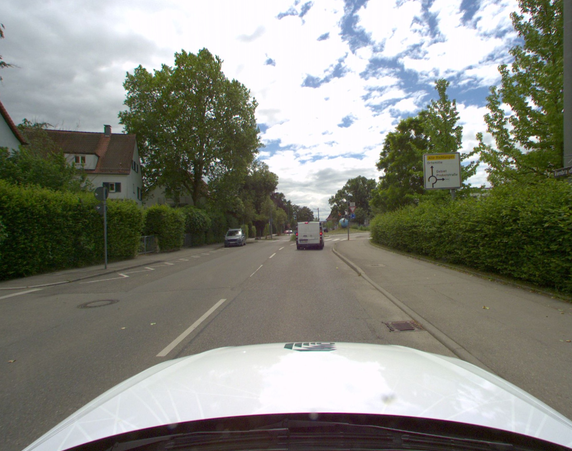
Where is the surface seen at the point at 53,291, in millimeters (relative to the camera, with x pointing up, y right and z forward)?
(-1849, -6555, 9254)

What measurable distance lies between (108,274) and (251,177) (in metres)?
58.1

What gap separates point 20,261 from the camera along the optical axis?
36.0ft

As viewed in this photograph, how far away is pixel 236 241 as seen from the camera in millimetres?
29467

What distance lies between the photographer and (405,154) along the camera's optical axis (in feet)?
64.7

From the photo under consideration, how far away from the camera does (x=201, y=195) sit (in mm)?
49440

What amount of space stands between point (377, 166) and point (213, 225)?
17.5 meters

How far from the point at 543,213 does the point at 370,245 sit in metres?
16.2

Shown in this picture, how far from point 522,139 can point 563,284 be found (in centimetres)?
486

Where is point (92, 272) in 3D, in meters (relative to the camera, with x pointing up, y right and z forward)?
(-1.79, -7.30, 12.33)

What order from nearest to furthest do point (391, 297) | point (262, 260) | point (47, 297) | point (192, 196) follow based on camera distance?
point (391, 297)
point (47, 297)
point (262, 260)
point (192, 196)

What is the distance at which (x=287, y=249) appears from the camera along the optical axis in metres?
22.3

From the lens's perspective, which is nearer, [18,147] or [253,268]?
[253,268]

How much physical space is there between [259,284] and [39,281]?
24.4 ft

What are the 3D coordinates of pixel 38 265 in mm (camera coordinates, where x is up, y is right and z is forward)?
(-1448, -8902, 11837)

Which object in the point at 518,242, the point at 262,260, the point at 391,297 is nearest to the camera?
the point at 391,297

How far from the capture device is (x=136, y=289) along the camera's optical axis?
28.5 ft

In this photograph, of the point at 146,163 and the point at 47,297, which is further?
the point at 146,163

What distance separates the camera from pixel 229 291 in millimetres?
7676

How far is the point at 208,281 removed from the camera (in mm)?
9273

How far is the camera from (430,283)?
7511 mm

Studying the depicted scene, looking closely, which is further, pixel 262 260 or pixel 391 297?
pixel 262 260

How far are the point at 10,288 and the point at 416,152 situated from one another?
17.9 m
